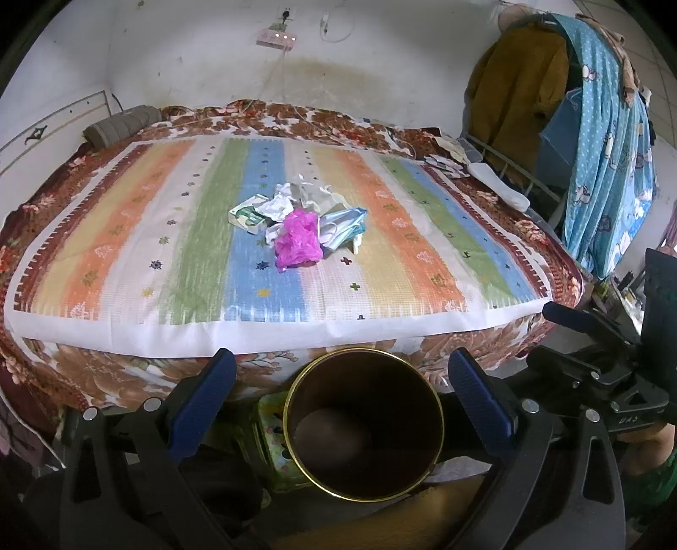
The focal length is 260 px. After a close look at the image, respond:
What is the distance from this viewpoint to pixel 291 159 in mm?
769

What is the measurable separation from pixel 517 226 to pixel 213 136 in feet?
4.052

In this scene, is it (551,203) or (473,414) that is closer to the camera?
(473,414)

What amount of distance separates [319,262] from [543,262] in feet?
2.408

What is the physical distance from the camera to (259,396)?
1.631 ft

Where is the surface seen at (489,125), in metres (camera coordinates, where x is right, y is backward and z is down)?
(0.860, -1.143, -0.900)

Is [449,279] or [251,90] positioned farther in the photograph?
[251,90]

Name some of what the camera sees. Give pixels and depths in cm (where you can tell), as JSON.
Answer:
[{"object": "grey roll", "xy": [119, 125]}, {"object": "striped cover", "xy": [401, 270], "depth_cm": 48.2}, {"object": "rack", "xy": [507, 162], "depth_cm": 107.6}, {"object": "crumpled magenta bag", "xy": [297, 244], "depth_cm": 37.1}, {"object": "blue face mask", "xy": [342, 224], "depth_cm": 42.3}, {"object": "green-and-white packet", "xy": [249, 213], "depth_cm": 46.3}]

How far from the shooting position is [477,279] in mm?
539

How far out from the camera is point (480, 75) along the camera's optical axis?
39.83 inches

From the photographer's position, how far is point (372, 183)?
76.8 cm

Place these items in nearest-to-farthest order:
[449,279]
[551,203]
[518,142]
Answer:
[449,279] < [551,203] < [518,142]

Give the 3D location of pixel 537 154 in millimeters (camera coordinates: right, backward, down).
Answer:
(927, -868, -595)

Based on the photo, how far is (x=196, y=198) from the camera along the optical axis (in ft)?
1.656

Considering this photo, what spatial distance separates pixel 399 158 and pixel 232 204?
846 mm

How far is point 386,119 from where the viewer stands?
126.1 cm

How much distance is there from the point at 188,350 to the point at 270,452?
13.46 inches

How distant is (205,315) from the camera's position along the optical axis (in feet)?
1.055
